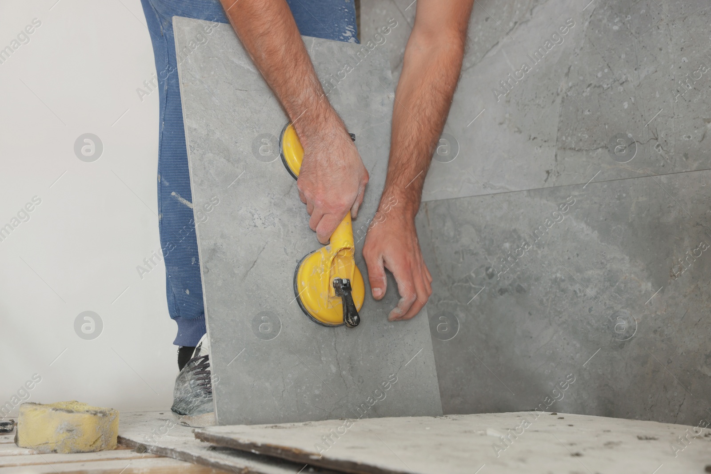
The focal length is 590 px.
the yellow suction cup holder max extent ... 30.1 cm
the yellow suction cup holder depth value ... 86.4 cm
